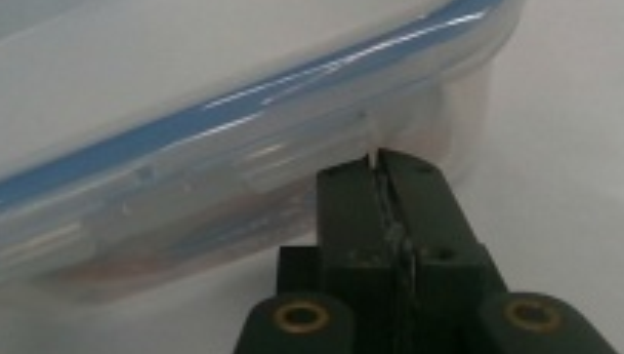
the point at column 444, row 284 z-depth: 0.077 meters
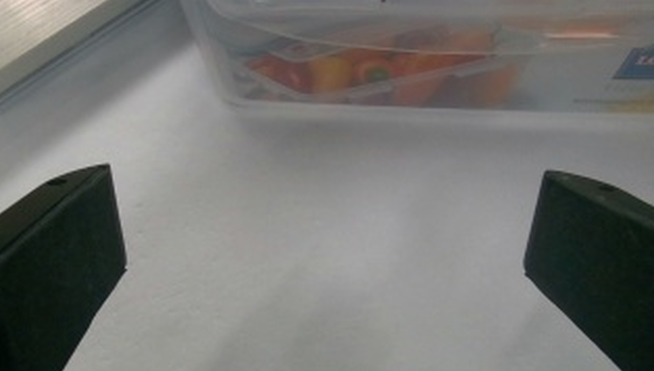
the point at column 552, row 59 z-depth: 0.153 meters
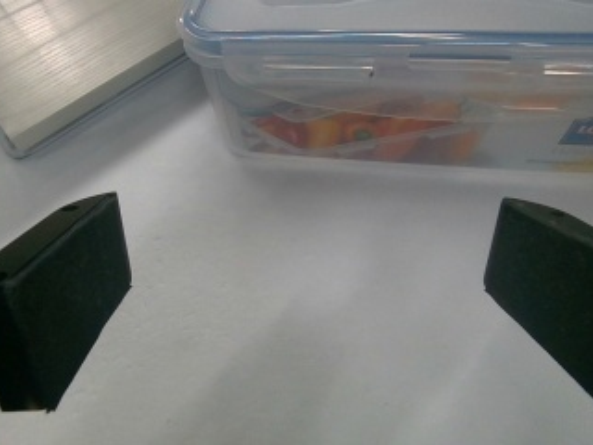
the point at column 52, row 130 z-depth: 0.202 meters
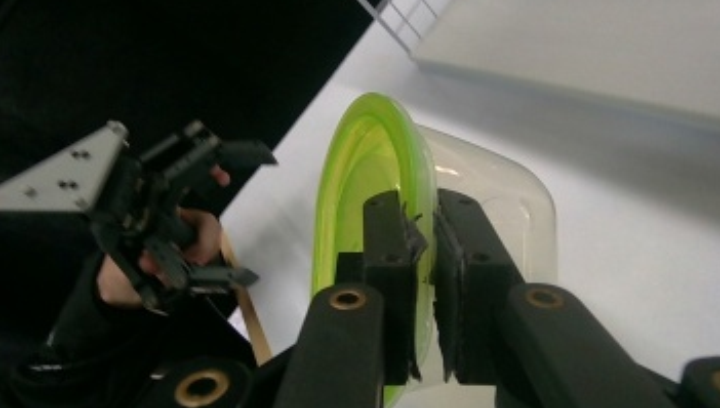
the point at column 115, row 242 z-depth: 0.316 meters
